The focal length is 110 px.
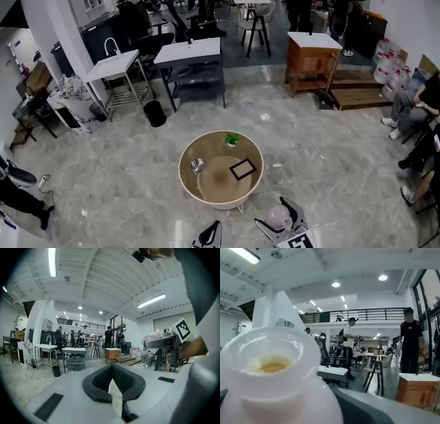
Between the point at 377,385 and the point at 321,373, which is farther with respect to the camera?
the point at 377,385

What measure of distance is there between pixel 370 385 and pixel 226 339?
6.336 meters

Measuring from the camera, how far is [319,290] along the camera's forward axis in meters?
7.262

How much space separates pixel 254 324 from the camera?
115.01 inches

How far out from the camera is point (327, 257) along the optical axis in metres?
1.977

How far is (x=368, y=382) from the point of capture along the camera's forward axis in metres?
2.117

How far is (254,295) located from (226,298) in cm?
141.3

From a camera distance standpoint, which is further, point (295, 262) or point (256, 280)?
point (256, 280)

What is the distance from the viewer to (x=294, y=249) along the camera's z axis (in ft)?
5.480

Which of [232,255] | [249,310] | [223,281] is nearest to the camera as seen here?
[232,255]

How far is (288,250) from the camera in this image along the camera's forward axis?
1.672 meters

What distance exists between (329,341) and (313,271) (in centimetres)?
557.4

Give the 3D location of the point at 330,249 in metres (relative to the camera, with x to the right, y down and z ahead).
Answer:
(0.133, -1.552, 1.801)

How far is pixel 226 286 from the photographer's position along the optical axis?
226.1 cm

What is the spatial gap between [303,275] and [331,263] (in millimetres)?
681

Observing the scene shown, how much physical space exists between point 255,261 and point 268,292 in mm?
1190

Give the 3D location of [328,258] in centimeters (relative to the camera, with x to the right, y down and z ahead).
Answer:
(7.6, -152.6, 202.2)

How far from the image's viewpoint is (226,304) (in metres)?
3.377

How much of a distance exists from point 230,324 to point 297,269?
4861 millimetres

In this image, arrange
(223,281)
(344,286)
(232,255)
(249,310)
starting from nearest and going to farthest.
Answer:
(232,255)
(223,281)
(249,310)
(344,286)

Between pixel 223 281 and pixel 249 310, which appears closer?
pixel 223 281

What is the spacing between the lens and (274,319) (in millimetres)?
2594

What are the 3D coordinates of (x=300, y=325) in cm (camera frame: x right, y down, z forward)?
(-149.1, -55.0, 553.2)
